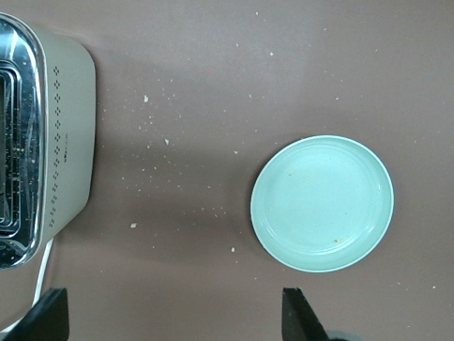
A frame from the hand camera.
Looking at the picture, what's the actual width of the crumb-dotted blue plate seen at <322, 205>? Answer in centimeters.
Best guess: 20.0 cm.
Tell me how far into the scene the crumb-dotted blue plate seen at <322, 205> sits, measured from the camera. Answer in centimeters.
Its depth is about 52.4 cm.
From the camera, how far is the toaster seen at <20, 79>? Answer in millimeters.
About 322 mm from the camera.
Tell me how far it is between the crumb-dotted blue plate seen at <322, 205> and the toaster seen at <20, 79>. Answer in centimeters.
Just about 41.7 cm.
